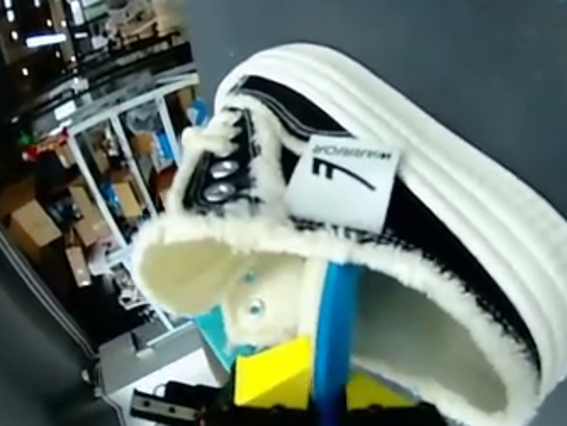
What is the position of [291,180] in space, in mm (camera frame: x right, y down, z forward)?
(3, -12, 128)

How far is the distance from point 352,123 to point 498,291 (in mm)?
83

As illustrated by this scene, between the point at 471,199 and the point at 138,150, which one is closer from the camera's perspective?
the point at 471,199

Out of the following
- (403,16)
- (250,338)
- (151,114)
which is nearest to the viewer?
(403,16)

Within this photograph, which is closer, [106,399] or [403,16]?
[403,16]

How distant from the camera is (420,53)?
0.402 ft

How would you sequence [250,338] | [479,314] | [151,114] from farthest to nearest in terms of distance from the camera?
[151,114], [250,338], [479,314]

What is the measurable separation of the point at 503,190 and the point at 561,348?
5.3 centimetres

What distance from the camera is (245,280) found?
17.6 cm

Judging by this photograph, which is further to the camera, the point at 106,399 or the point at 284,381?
the point at 106,399

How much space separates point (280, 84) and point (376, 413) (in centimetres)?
14.9

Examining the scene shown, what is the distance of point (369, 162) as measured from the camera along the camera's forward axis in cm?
11.7

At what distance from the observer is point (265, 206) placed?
0.119 metres

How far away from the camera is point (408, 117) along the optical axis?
0.426ft

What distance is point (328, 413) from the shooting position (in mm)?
83

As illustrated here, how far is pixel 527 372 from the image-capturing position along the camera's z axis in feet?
0.247

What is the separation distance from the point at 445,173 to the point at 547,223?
0.037m

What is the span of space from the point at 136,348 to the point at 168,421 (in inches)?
170.03

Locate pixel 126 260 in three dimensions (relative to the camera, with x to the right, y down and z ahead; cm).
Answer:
(-145.5, 41.5, 304.1)

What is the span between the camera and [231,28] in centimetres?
29.9

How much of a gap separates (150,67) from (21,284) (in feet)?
8.292

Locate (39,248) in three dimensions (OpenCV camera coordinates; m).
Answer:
(-2.358, 0.297, 2.831)

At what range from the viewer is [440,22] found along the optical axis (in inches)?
4.18
